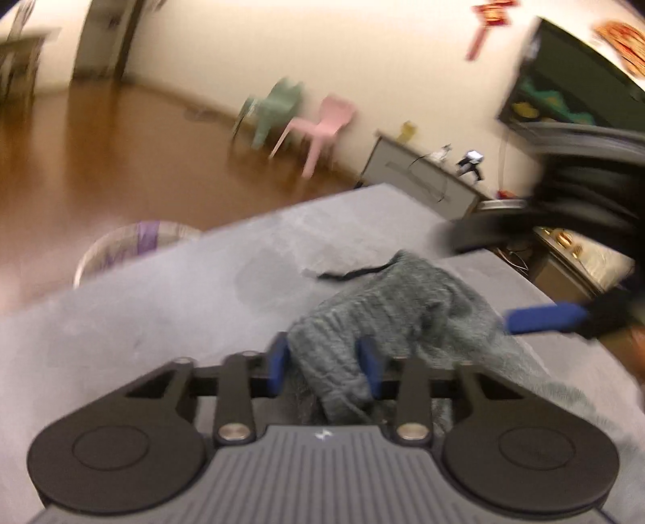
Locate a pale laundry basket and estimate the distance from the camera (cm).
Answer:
(133, 246), 46.4 cm

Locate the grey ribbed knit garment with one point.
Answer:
(403, 306)

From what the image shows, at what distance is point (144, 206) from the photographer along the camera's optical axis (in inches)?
39.58

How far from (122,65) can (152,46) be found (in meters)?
0.468

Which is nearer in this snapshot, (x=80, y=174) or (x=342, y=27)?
(x=80, y=174)

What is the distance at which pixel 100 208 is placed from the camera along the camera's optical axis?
0.904 m

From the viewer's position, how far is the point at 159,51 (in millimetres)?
2399

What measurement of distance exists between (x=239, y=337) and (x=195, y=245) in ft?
0.330

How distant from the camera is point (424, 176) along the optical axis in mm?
1427

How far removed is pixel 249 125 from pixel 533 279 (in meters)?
2.202

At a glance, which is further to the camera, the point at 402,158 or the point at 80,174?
the point at 402,158

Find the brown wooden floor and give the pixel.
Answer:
(101, 141)

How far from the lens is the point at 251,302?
0.232 meters

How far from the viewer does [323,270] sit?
29.6 cm

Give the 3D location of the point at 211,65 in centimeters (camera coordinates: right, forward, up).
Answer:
(-106.1, 215.4, 200.2)

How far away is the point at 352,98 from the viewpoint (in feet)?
5.713

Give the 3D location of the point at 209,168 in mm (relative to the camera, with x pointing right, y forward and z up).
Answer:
(-598, 1416, 575)

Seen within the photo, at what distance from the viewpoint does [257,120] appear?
186.4 centimetres

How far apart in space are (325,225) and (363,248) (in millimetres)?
54

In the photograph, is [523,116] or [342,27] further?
[342,27]

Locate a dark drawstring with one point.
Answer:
(355,273)
